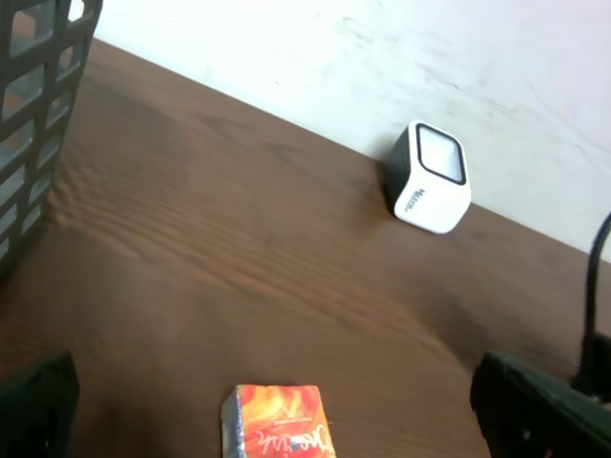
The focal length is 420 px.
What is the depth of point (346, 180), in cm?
52.2
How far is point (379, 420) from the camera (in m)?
0.278
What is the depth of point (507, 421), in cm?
7.8
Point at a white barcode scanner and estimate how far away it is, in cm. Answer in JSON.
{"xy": [428, 195], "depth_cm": 47.8}
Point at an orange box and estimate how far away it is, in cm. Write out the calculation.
Pixel: (273, 415)
Opposite edges: (222, 421), (326, 421)
Apparent span = 326 - 222 = 104 px
Real span ≈ 5.7 cm
Depth = focal length · real span / apparent span = 420 · 5.7 / 104 = 23.0 cm
